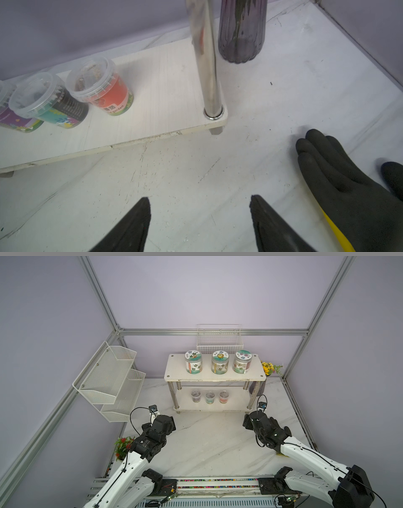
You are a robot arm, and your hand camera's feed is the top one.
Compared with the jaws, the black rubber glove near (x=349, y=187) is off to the right.
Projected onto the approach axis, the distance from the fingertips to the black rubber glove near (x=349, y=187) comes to 2.4 inches.
